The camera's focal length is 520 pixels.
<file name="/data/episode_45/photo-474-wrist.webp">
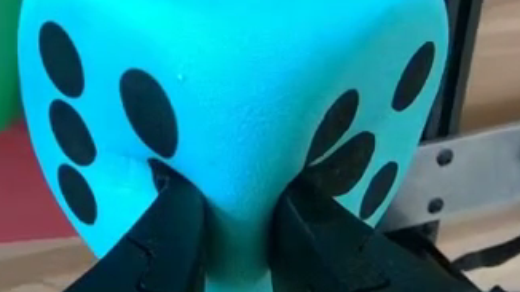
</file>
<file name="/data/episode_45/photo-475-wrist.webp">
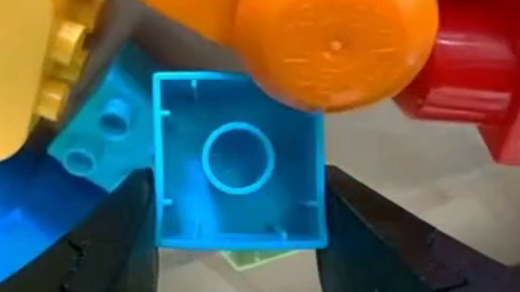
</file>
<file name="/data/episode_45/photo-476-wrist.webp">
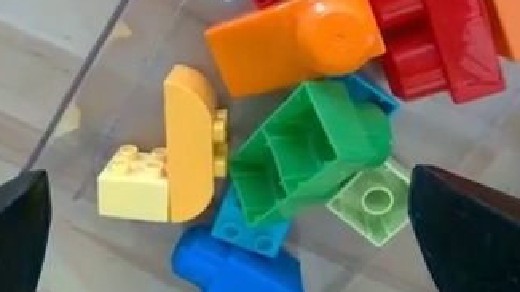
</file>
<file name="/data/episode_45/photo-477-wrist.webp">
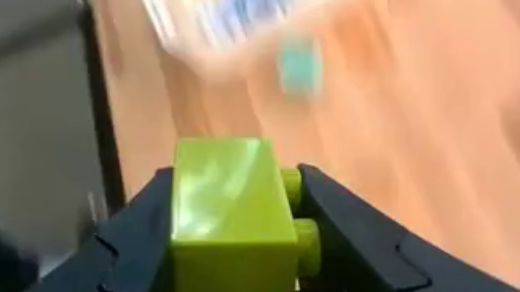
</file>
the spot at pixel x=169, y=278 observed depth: 8 centimeters
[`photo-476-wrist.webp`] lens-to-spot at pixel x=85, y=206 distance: 27 centimeters
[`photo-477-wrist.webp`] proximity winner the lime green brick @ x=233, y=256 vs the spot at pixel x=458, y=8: The lime green brick @ x=233, y=256
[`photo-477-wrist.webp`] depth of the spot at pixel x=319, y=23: 49 centimeters
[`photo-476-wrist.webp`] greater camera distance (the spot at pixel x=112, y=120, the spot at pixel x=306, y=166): The spot at pixel x=112, y=120
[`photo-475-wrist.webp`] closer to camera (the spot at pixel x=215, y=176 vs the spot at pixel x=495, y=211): The spot at pixel x=215, y=176
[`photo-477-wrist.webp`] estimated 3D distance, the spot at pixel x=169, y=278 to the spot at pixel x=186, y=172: 2 centimeters
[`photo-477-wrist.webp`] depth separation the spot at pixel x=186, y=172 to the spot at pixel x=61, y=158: 141 centimeters
